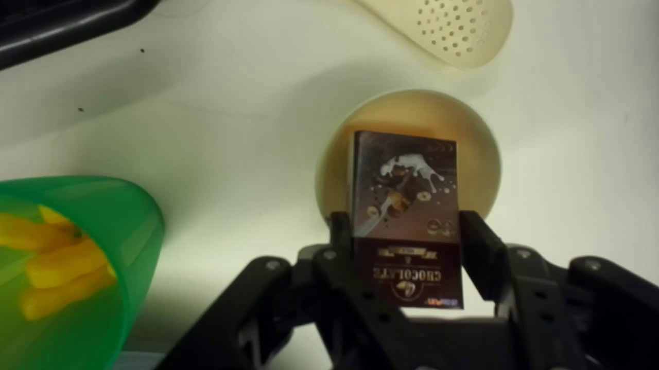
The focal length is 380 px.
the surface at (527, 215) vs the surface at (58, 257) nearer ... The surface at (58, 257).
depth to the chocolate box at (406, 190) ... 150 mm.
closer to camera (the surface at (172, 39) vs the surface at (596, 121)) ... The surface at (172, 39).
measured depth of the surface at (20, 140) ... 178 mm.
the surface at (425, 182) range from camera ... 151 mm.
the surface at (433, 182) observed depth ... 152 mm.
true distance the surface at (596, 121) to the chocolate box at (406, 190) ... 134 mm.
